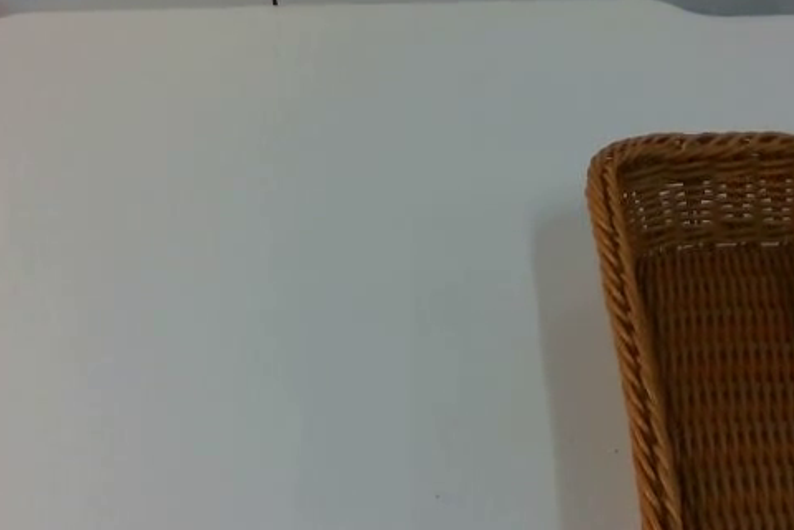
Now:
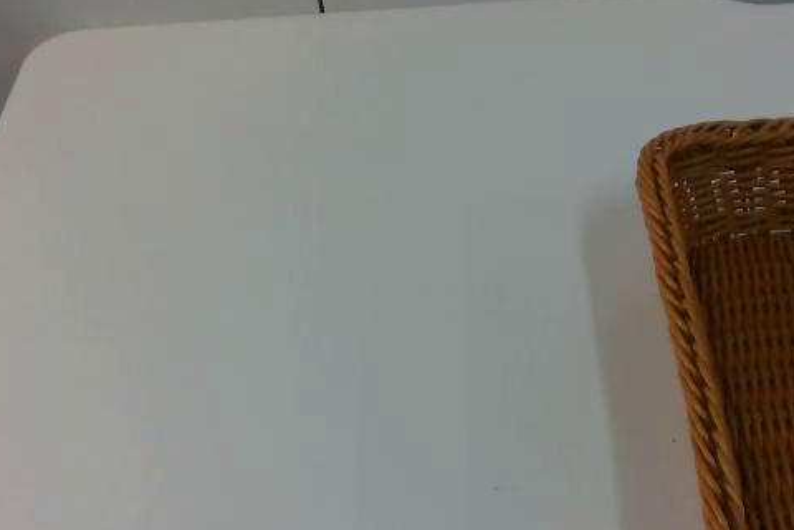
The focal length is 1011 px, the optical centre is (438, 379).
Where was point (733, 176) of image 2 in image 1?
[681, 188]
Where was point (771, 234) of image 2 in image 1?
[717, 247]
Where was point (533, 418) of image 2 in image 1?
[476, 426]
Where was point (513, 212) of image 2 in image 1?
[463, 217]
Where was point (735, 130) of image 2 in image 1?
[684, 142]
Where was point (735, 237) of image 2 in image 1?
[682, 249]
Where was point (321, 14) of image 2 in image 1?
[275, 6]
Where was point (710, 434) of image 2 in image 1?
[651, 448]
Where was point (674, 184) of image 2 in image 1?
[622, 195]
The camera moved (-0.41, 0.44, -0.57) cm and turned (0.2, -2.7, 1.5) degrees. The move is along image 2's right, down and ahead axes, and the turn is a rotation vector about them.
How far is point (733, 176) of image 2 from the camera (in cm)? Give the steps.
Match in image 1: (681, 188)
Lens distortion: small
Without the rotation = (681, 188) rotated by (-0.2, 2.7, -1.5) degrees = (727, 182)
Disparity in x = 727 − 733 = -6 px, too small to triangulate
Depth by eye ≈ 52.7 cm
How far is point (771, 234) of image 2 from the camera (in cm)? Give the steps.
Match in image 1: (717, 247)
Lens distortion: small
Without the rotation = (717, 247) rotated by (-0.2, 2.7, -1.5) degrees = (765, 241)
Disparity in y = 241 − 234 = 7 px, too small to triangulate
Depth by eye ≈ 54.3 cm
